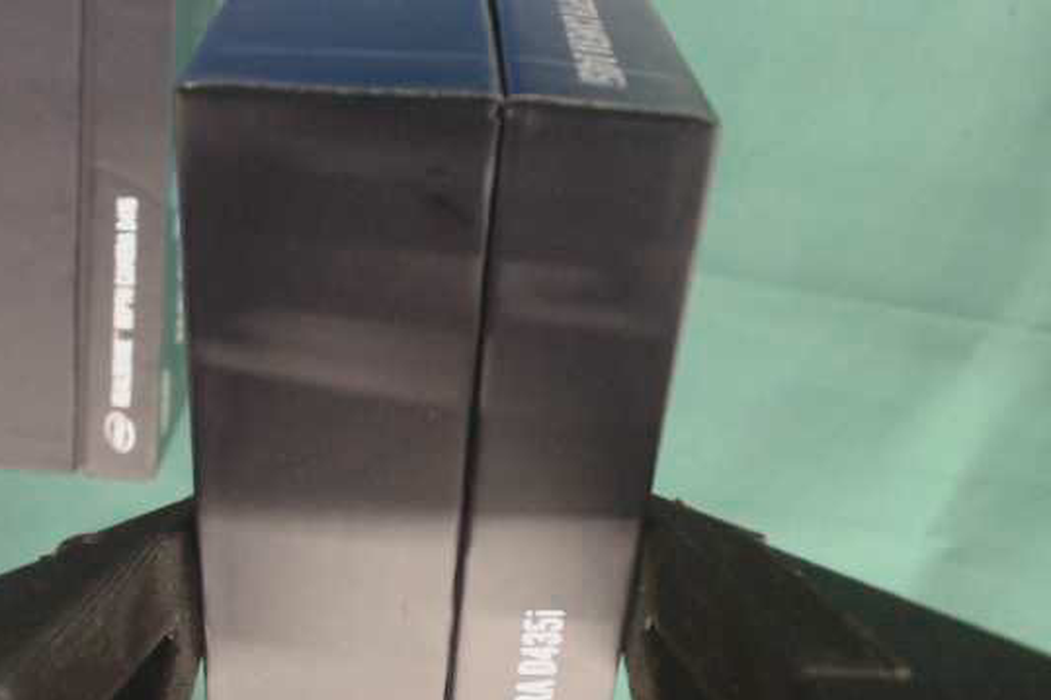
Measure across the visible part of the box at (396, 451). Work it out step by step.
True span ≈ 4.7 cm
Endpoints: (194, 451), (657, 451)
Apparent span = 657 - 194 = 463 px
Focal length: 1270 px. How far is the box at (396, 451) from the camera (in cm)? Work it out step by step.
Distance from the camera = focal length * true span / apparent span = 1270 * 4.7 / 463 = 12.9 cm
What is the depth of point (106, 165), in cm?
34.0
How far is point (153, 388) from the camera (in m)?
0.365
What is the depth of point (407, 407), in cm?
12.4
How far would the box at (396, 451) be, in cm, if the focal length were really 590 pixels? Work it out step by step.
Distance from the camera = focal length * true span / apparent span = 590 * 4.7 / 463 = 6.0 cm
